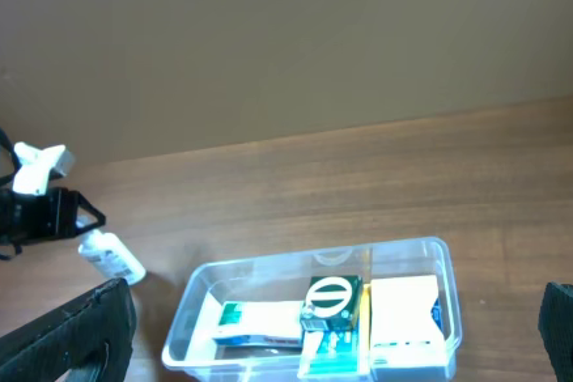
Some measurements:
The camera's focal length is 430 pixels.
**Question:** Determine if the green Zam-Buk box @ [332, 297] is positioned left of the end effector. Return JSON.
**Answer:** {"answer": true}

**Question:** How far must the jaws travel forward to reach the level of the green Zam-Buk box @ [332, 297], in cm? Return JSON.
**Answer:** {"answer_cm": 30.4}

